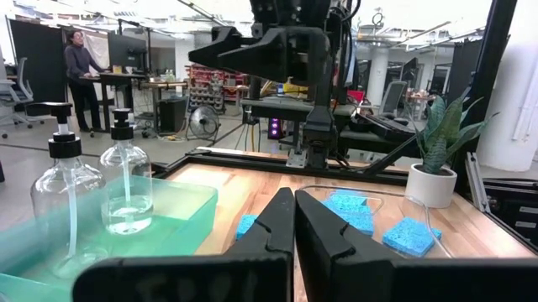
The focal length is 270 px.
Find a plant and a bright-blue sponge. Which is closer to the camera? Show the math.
Plant: pixel (441, 138), depth ≈ 58.9 cm
Bright-blue sponge: pixel (408, 237), depth ≈ 48.1 cm
Comparison: 48.1 < 58.9
Closer: bright-blue sponge
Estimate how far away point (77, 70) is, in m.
3.381
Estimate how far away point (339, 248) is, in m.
0.062
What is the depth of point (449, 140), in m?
0.590
